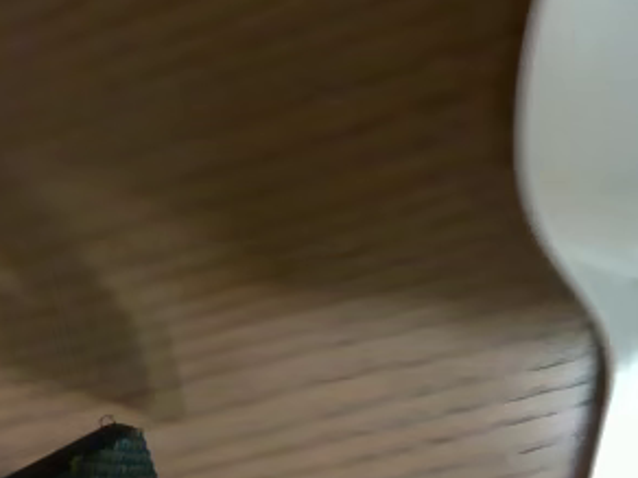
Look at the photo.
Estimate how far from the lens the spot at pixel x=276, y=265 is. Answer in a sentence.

From where the picture was taken, the spot at pixel x=276, y=265 is about 97mm away.

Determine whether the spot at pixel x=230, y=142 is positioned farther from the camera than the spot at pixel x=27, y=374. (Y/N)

N

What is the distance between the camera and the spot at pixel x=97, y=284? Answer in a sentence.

The distance from the camera to the spot at pixel x=97, y=284 is 105mm.

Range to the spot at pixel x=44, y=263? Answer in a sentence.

From the viewpoint of this photo, the spot at pixel x=44, y=263 is 106mm away.

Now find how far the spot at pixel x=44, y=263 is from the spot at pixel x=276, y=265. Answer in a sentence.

The vector from the spot at pixel x=276, y=265 to the spot at pixel x=44, y=263 has a length of 32mm.

